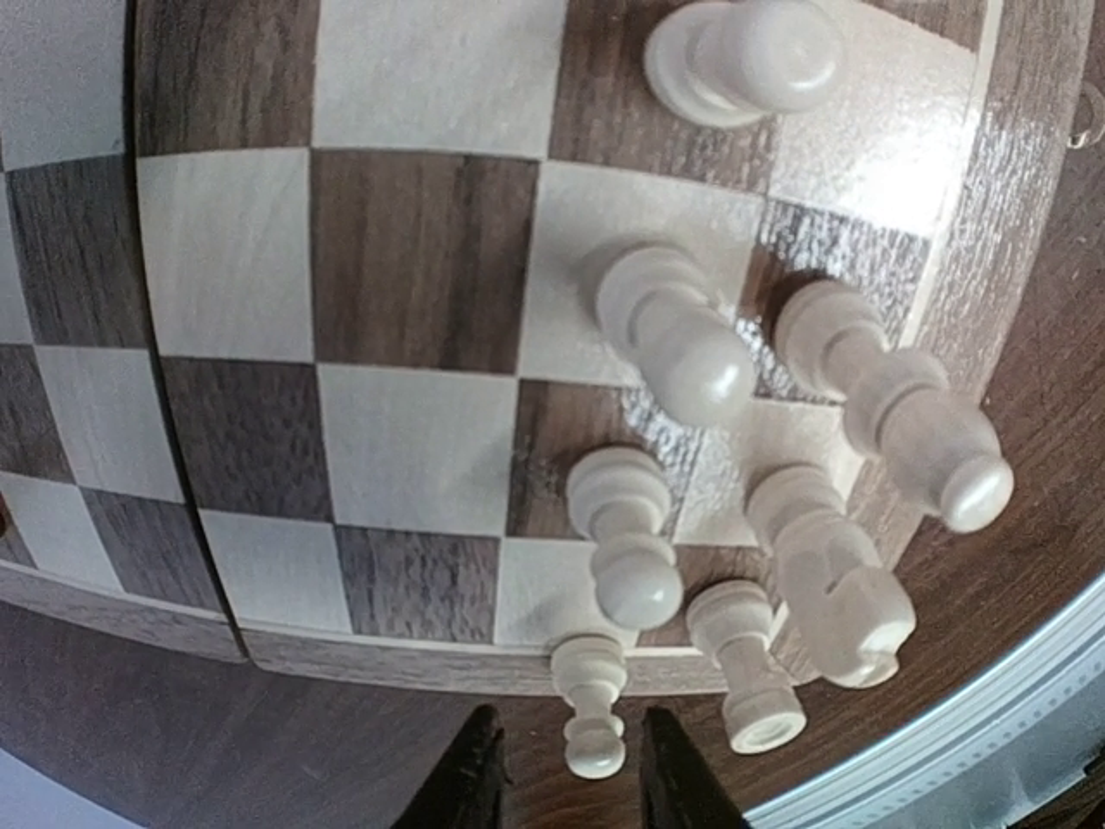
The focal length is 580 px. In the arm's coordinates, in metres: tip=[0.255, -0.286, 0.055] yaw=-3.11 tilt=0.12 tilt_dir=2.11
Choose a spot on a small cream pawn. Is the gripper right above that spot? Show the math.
Small cream pawn: pixel (727, 64)
Spot straight below the gripper: (574, 733)
Offset right in the image ≈ 0.013 m
Offset up in the image ≈ 0.099 m
Image right, in the arm's axes = (cos(yaw), sin(yaw)) = (cos(-3.11), sin(-3.11)) = (-1.000, -0.032)
Image up, in the arm's axes = (-sin(yaw), cos(yaw)) = (0.032, -1.000)
Move = offset right × image right + offset up × image up = 0.013 × (-1.000, -0.032) + 0.099 × (0.032, -1.000) = (-0.010, -0.099) m
New position = tip + move = (0.255, -0.286) + (-0.010, -0.099) = (0.245, -0.385) m
Length of the move = √((-0.010)² + (-0.099)²) = 0.100 m
Lined up (within 0.02 m)? 0.100 ≥ 0.02, so no
